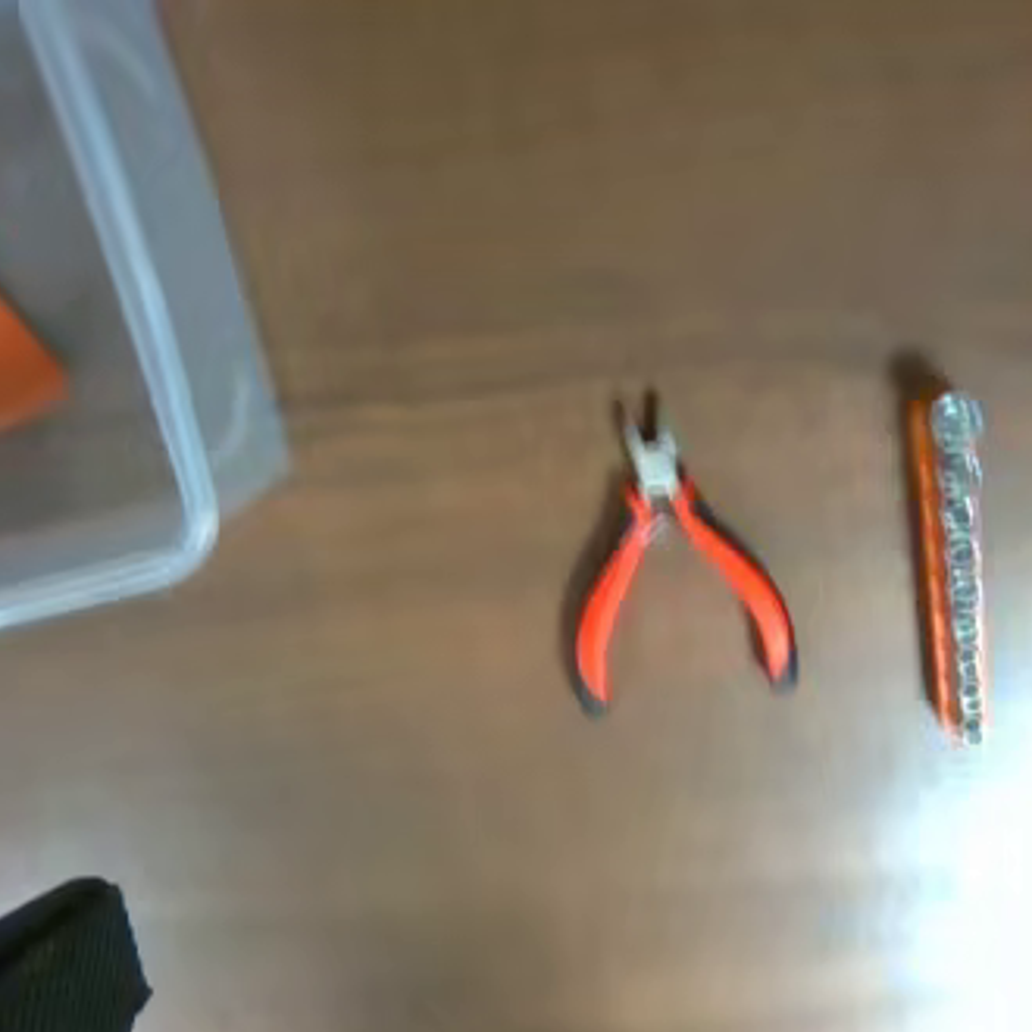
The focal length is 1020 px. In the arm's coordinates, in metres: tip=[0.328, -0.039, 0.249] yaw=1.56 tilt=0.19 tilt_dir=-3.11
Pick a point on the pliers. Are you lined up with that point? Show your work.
Pliers: at (664, 498)
Going straight down, the gripper lands at: (621, 481)
Gap right in the image ≈ 0.015 m
Gap up in the image ≈ -0.005 m
Image right, in the arm's axes = (cos(yaw), sin(yaw)) = (cos(1.56), sin(1.56)) = (0.011, 1.000)
Image up, in the arm's axes = (-sin(yaw), cos(yaw)) = (-1.000, 0.011)
Move = gap right * image right + gap up * image up = 0.015 * (0.011, 1.000) + (-0.005) * (-1.000, 0.011) = (0.005, 0.015) m
Goal = tip + move = (0.328, -0.039) + (0.005, 0.015) = (0.333, -0.024) m
Length of the move = sqrt(0.005^2 + 0.015^2) = 0.016 m
Lined up (within 0.02 m)? 0.016 < 0.02, so yes
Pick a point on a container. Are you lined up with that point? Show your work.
Container: at (10, 104)
Going straight down, the gripper lands at: (621, 481)
Gap right in the image ≈ -0.195 m
Gap up in the image ≈ 0.120 m
Image right, in the arm's axes = (cos(yaw), sin(yaw)) = (cos(1.56), sin(1.56)) = (0.011, 1.000)
Image up, in the arm's axes = (-sin(yaw), cos(yaw)) = (-1.000, 0.011)
Move = gap right * image right + gap up * image up = -0.195 * (0.011, 1.000) + 0.120 * (-1.000, 0.011) = (-0.122, -0.194) m
Goal = tip + move = (0.328, -0.039) + (-0.122, -0.194) = (0.206, -0.233) m
Length of the move = sqrt((-0.122)^2 + (-0.194)^2) = 0.229 m
Lined up (within 0.02 m)? 0.229 >= 0.02, so no
